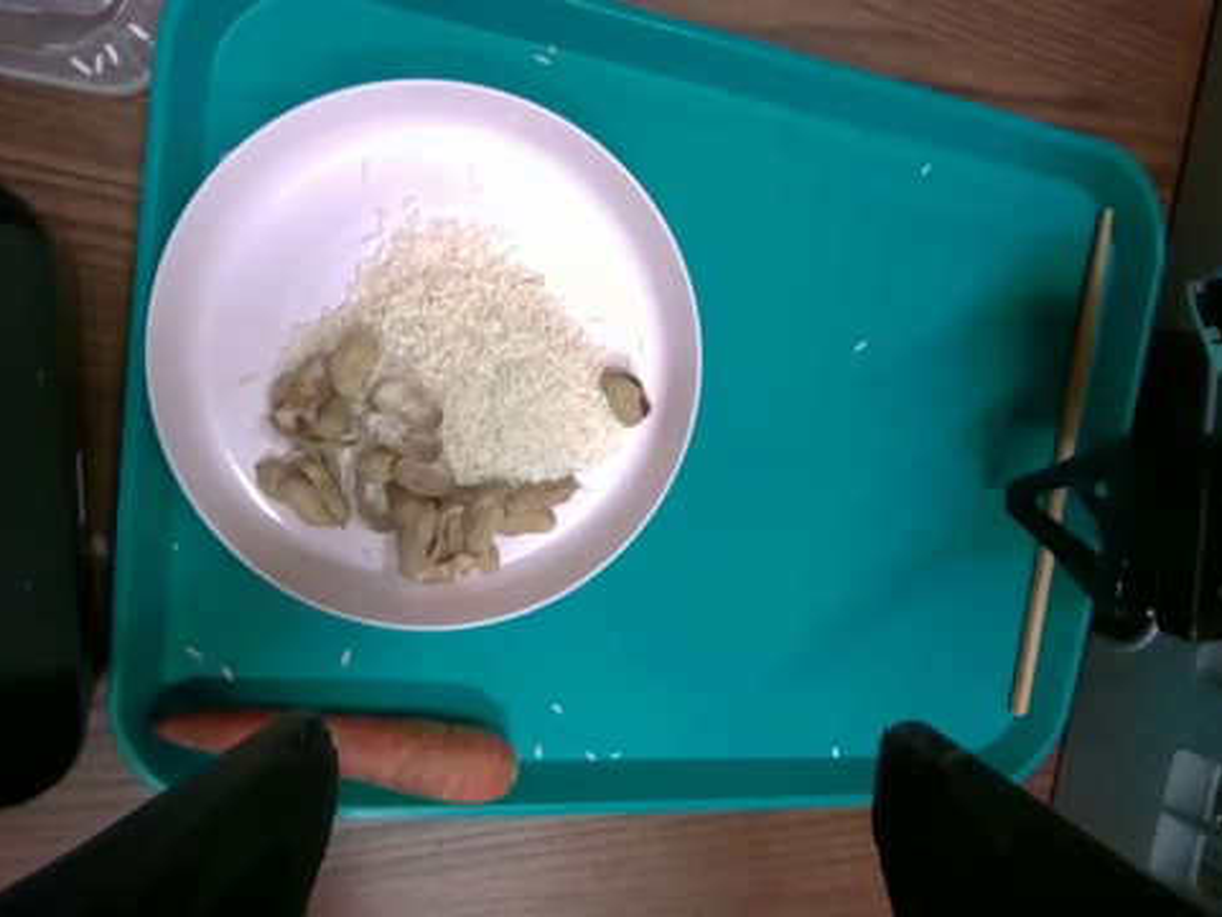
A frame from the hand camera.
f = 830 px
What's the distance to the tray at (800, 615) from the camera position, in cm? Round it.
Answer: 36
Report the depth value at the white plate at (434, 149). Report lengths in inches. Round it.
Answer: 11
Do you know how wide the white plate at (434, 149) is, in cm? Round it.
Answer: 18
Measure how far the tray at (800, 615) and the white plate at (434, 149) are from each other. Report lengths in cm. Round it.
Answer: 24
